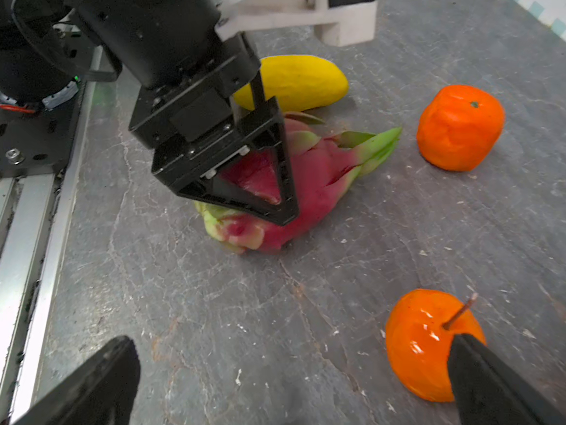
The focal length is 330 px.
1. From the camera's view, does putting your hand on the right side of the larger orange near (x=462, y=121) and pushing move the larger orange near (x=462, y=121) toward the dragon fruit near (x=331, y=161)?
Yes
2. Suppose the larger orange near (x=462, y=121) stays put and the yellow mango gets nudged toward it. Seen from the camera, does the yellow mango slide left or right?
Right
3. If detections are sorted by top-left-origin y in ascending order, which comes first, the dragon fruit near (x=331, y=161) or the yellow mango?
The yellow mango
